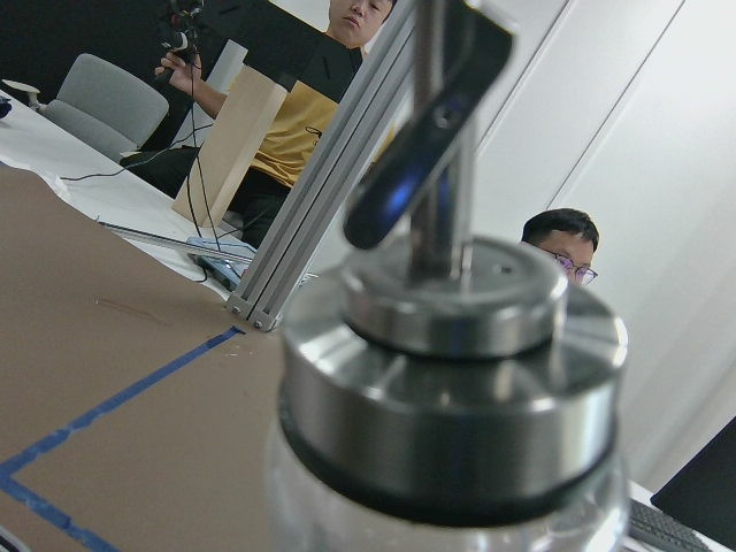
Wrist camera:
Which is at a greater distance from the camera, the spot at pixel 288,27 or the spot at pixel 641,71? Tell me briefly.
Probably the spot at pixel 641,71.
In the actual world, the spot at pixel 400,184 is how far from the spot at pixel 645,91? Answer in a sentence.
That's roughly 2.64 metres.
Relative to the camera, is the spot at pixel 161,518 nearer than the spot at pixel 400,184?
Nope
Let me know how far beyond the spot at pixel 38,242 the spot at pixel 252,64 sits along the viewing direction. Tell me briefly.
0.69 metres farther.
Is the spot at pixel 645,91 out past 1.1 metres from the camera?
Yep
